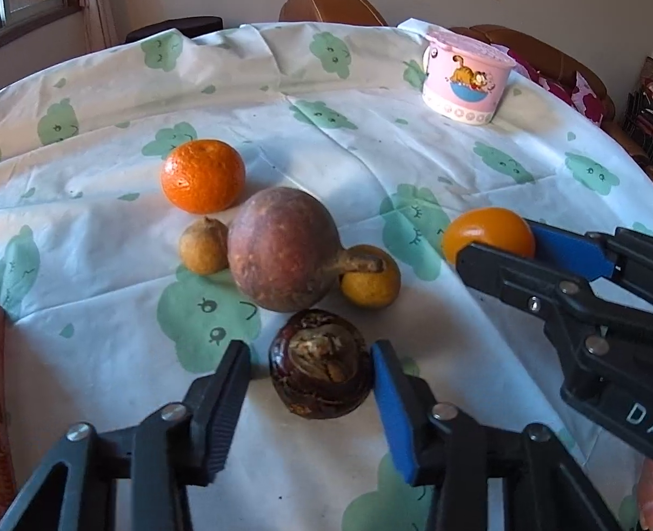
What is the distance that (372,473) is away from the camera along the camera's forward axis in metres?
0.100

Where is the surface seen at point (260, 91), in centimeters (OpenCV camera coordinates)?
(-6.1, -16.5, 27.8)

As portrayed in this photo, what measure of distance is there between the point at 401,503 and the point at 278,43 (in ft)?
1.222

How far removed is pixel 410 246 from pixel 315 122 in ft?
0.464

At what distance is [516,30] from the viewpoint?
74.98 inches

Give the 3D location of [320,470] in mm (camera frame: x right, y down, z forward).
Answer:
(-1, 71, 99)

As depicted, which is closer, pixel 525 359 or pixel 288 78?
pixel 525 359

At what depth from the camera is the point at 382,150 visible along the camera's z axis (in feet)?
0.756

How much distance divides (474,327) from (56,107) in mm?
364

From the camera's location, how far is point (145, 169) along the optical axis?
7.55 inches

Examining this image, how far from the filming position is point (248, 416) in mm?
109

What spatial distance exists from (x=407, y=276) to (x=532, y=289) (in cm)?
7.1

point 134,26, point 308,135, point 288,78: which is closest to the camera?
point 308,135

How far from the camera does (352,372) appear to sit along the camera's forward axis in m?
0.104

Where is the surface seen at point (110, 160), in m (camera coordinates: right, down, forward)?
(-0.160, -0.079, 0.199)

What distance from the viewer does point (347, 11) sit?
3.225ft

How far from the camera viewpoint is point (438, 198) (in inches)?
7.77

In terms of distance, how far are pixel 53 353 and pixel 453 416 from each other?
0.156 metres

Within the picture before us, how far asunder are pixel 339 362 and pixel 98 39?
232.3 cm

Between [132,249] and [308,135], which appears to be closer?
[132,249]

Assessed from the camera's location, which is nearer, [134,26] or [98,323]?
[98,323]

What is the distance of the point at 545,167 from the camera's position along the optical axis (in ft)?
0.887

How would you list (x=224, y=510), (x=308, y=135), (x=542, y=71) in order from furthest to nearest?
(x=542, y=71), (x=308, y=135), (x=224, y=510)
